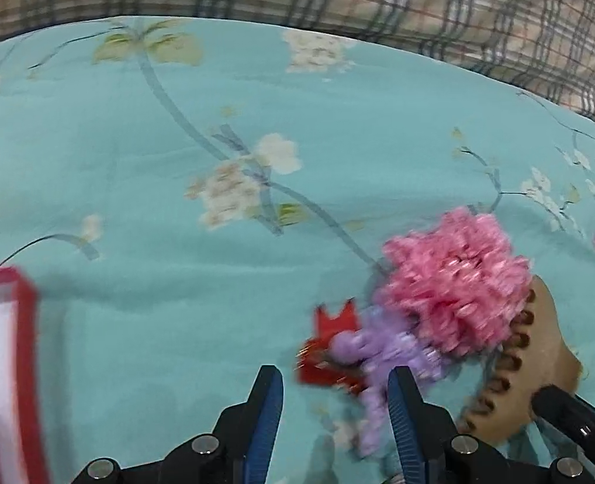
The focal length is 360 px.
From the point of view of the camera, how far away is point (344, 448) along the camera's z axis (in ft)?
0.55

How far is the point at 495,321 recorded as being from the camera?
16.9cm

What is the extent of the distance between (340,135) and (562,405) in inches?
8.65

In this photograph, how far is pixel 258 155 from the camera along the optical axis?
0.744 feet

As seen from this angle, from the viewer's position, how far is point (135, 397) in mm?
154

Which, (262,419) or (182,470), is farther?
(262,419)

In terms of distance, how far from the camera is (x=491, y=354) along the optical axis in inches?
7.71

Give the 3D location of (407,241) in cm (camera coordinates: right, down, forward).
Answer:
(6.2, -0.1, 19.9)

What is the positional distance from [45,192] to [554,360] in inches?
12.48

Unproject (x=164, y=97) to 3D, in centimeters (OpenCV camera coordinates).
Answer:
(-8.9, -9.7, 21.6)

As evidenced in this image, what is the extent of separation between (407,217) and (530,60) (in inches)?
13.22

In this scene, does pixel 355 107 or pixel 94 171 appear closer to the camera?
pixel 94 171

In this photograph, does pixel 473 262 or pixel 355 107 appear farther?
pixel 355 107

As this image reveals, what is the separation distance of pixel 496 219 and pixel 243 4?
26.6 cm

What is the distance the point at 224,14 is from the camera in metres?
0.26

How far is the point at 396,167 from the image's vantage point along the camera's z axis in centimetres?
24.3

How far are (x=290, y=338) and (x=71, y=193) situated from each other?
0.16 metres

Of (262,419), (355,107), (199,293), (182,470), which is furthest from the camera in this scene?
(355,107)

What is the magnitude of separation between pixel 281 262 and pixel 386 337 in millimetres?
76

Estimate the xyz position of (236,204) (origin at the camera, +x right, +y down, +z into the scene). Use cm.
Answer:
(-3.7, -2.3, 21.4)

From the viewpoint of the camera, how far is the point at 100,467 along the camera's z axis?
6.2 centimetres

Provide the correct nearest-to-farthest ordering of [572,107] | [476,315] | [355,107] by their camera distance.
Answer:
[476,315] < [355,107] < [572,107]

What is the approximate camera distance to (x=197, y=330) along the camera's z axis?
0.18m
